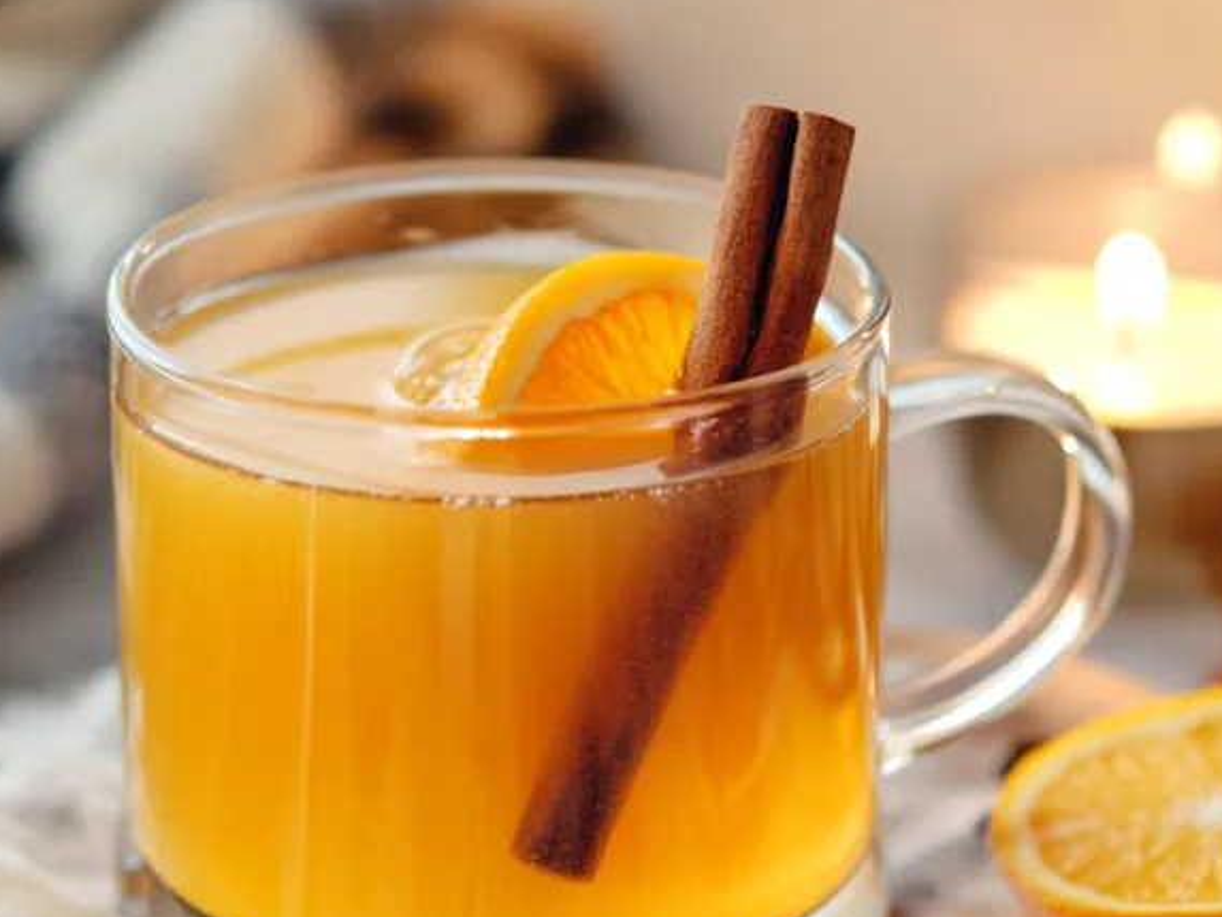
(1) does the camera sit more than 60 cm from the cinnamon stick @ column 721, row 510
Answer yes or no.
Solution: no
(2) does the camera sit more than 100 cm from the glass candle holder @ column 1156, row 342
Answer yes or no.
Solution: no
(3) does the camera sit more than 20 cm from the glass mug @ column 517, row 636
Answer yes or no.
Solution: yes
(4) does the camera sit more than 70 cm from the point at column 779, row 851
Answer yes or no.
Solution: no
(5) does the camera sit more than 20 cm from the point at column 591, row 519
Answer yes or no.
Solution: yes
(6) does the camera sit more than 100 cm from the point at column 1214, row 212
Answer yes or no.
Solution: no
